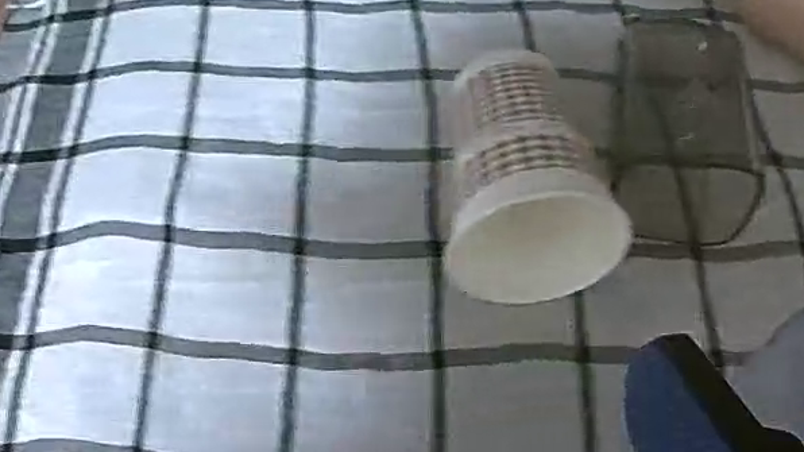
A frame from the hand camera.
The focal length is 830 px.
Checking: how far is the white cup at <537, 221> from my camera right now, in inches? Leave out the unit.
=> 11.7
What's the end-to-end length of the white cup at <537, 221>, in inches? Leave out the unit.
=> 4.2
Would you mind estimating how wide the white cup at <537, 221> is, in inches? Leave out the unit.
=> 2.4
